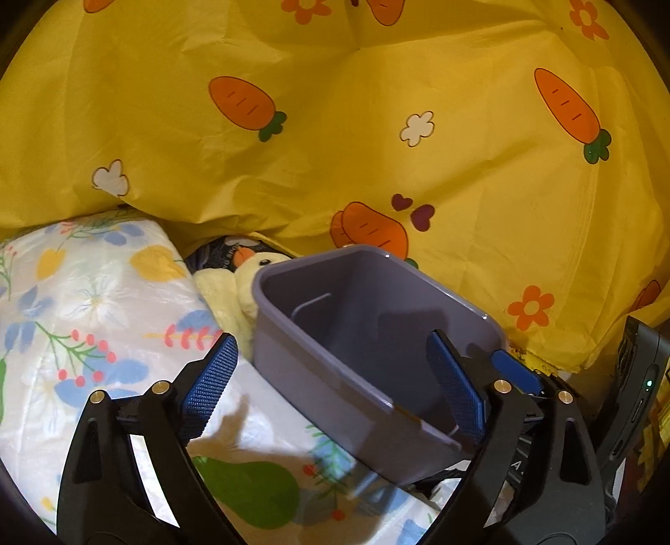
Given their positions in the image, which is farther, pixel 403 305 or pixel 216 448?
pixel 403 305

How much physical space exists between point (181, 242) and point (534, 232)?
25.34 inches

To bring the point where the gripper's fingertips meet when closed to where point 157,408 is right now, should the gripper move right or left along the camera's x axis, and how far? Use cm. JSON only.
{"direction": "left", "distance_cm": 5.5}

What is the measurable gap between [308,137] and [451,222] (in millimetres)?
316

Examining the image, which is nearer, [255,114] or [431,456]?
[431,456]

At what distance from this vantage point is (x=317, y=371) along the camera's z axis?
0.537 feet

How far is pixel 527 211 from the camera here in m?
0.301

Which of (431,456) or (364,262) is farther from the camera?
(364,262)

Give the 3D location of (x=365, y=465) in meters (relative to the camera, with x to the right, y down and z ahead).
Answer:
(0.028, 0.164, 0.163)

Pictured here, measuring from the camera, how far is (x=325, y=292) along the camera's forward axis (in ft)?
1.040

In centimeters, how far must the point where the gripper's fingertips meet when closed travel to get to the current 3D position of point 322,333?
24.1

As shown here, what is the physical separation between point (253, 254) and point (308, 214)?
0.169 m

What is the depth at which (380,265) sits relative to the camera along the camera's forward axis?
0.358 metres

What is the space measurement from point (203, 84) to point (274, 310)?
386 mm

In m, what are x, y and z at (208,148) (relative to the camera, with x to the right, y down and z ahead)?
(-0.213, -0.206, 0.371)

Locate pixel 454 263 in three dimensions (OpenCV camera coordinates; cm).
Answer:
(21.4, -0.6, 40.6)

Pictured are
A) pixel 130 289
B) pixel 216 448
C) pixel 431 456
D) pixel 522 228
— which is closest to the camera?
pixel 431 456

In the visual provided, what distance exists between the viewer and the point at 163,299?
23.3 centimetres

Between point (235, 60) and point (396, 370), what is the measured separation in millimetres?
569

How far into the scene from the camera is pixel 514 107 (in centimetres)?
25.4

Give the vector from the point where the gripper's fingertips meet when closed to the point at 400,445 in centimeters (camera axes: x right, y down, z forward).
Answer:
(4.6, 8.4, 0.5)

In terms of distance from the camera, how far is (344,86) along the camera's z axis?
1.332 ft

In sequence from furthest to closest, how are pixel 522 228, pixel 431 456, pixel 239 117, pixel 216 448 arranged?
pixel 239 117, pixel 522 228, pixel 216 448, pixel 431 456

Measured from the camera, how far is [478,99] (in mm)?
285

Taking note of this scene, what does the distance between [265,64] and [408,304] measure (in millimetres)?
456

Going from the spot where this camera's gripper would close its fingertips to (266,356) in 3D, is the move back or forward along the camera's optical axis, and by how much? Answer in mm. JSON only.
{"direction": "forward", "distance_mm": 72}

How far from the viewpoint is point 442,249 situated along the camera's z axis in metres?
0.415
